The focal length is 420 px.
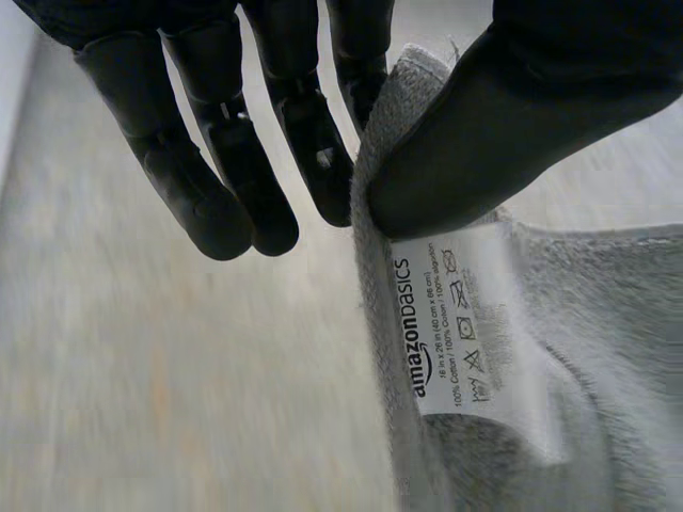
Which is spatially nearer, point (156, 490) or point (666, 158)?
point (156, 490)

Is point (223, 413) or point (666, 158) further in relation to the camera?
point (666, 158)

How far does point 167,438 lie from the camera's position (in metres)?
0.475

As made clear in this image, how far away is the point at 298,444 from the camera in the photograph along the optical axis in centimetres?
46.6

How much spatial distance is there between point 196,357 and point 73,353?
0.521 feet

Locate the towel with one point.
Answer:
(598,352)

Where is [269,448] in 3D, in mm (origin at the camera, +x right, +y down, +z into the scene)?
(-81, 210, 463)

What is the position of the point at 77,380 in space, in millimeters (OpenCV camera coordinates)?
(-326, 149, 511)

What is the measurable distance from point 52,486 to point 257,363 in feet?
0.812

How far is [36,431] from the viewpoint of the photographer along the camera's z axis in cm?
47.7

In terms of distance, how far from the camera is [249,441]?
1.549ft

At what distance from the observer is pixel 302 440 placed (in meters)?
0.469

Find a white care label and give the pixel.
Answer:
(459,320)

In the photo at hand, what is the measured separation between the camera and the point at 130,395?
50.1 cm

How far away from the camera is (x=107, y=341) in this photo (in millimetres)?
537

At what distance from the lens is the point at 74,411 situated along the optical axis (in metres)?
0.490

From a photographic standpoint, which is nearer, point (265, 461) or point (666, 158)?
point (265, 461)

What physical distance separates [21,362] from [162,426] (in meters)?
0.206

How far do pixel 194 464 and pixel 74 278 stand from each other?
0.318 m
